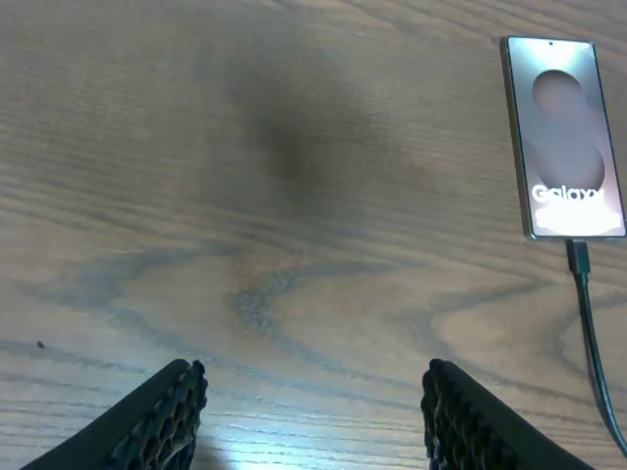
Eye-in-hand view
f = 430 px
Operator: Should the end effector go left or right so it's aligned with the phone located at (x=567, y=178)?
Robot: right
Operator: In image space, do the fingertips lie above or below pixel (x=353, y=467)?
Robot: above
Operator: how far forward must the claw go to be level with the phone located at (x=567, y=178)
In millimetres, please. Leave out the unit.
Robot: 223
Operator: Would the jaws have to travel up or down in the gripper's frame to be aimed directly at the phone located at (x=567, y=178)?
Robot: down
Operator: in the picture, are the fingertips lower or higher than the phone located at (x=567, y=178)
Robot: lower
